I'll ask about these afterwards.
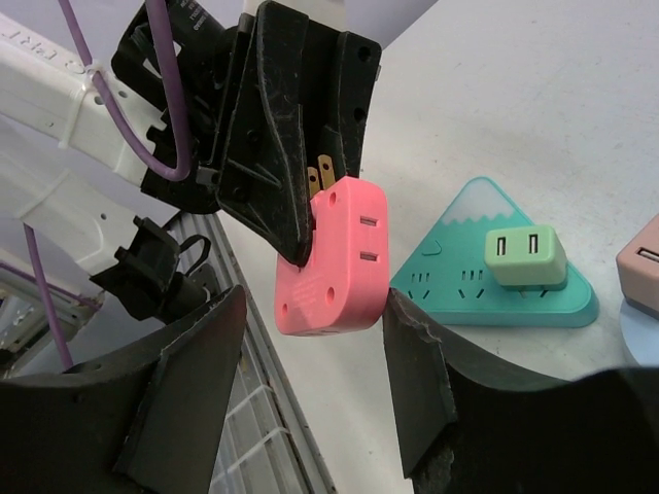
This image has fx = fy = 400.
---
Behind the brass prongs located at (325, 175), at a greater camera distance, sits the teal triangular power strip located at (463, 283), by 119 millimetres.
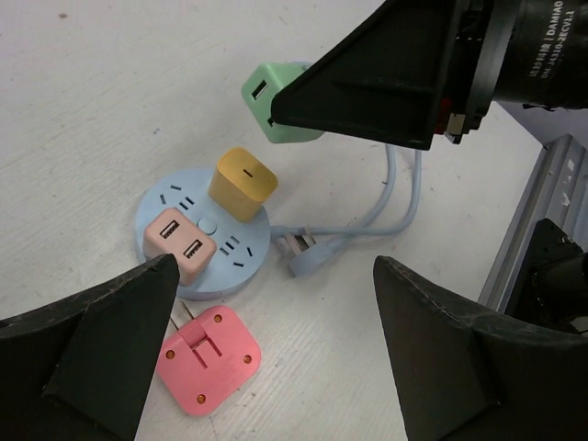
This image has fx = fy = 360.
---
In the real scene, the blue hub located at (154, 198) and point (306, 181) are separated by 147 millimetres, point to point.
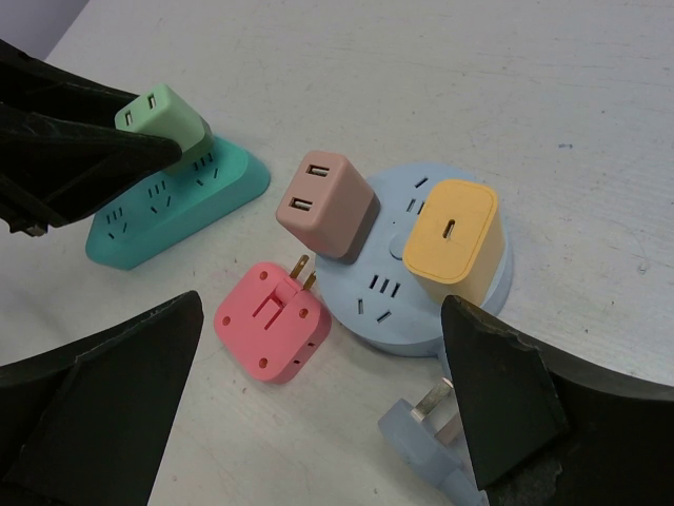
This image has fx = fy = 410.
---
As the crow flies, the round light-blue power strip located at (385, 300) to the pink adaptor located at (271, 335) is 74 millimetres.
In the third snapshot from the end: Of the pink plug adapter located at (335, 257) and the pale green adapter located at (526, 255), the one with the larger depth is the pale green adapter.
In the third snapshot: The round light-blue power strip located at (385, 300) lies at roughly 202 millimetres from the camera.
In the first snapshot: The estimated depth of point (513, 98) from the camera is 444 millimetres.
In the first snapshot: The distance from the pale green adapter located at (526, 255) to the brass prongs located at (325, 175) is 133 millimetres.
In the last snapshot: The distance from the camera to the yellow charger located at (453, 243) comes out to 154 millimetres.
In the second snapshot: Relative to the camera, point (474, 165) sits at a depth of 451 millimetres.
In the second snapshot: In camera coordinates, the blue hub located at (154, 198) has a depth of 263 millimetres.
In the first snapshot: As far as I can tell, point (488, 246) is 249 millimetres from the camera.
